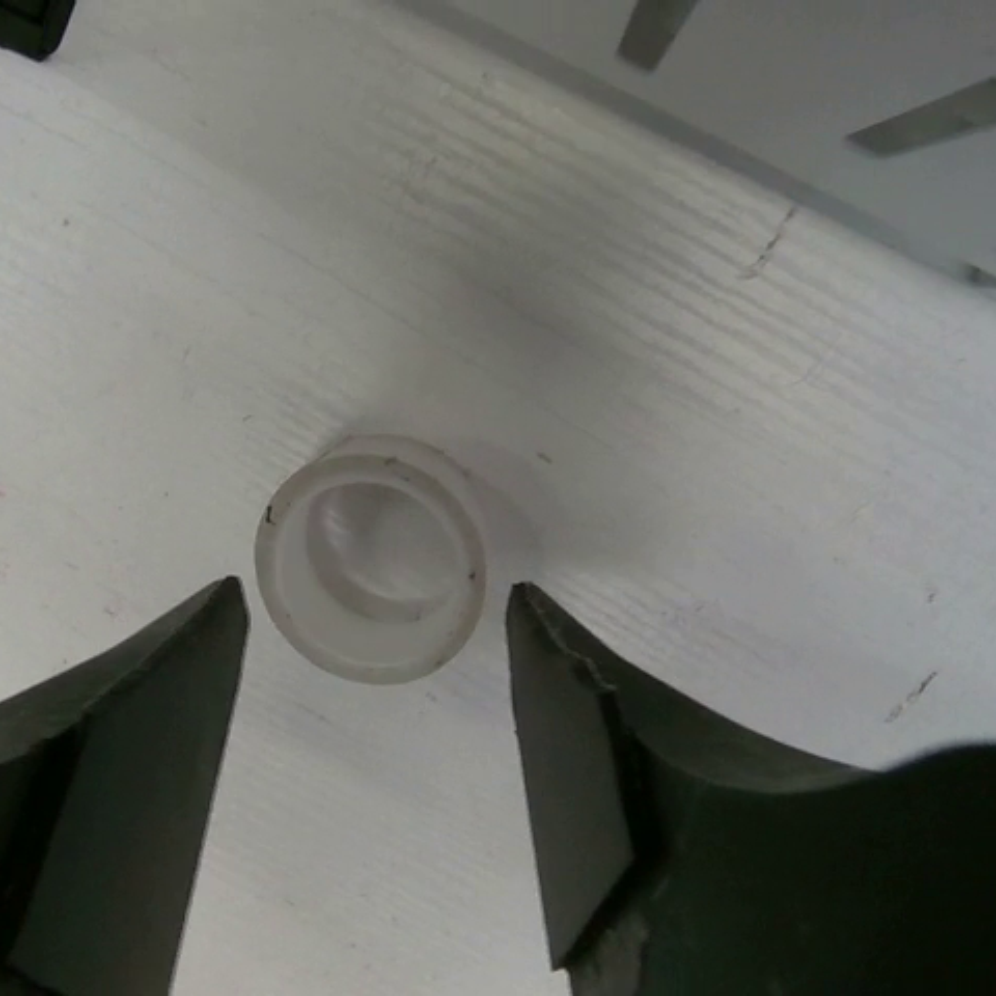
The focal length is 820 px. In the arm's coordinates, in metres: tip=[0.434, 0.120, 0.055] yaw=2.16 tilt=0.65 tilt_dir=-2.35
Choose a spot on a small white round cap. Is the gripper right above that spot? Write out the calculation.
Small white round cap: at (372, 557)
Going straight down, the gripper lands at: (407, 542)
Error right in the image ≈ -0.008 m
Error up in the image ≈ -0.004 m
Image right, in the arm's axes = (cos(yaw), sin(yaw)) = (cos(2.16), sin(2.16)) = (-0.556, 0.831)
Image up, in the arm's axes = (-sin(yaw), cos(yaw)) = (-0.831, -0.556)
Move = error right × image right + error up × image up = -0.008 × (-0.556, 0.831) + (-0.004) × (-0.831, -0.556) = (0.008, -0.004) m
Target = tip + move = (0.434, 0.120) + (0.008, -0.004) = (0.442, 0.116) m
Length of the move = √(0.008² + (-0.004)²) = 0.009 m
Lined up (within 0.02 m)? 0.009 < 0.02, so yes
